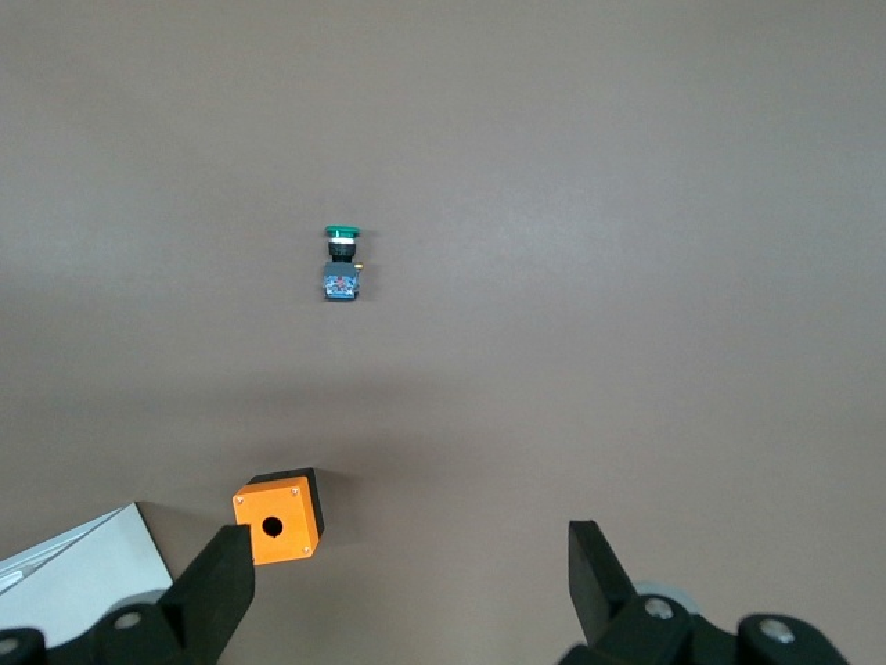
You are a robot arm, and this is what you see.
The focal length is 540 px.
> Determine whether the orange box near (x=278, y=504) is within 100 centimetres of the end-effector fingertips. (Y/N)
Y
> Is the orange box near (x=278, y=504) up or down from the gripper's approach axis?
down
